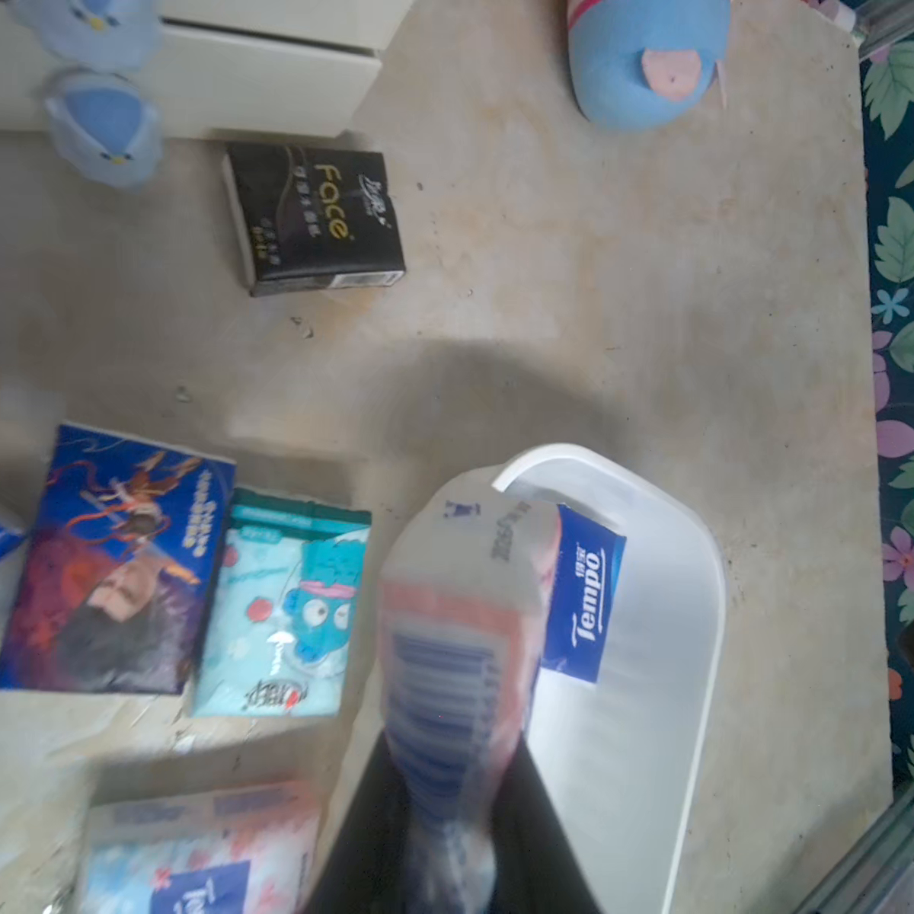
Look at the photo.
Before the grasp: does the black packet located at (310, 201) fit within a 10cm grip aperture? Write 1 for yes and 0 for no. 1
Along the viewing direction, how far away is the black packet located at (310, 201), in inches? 8
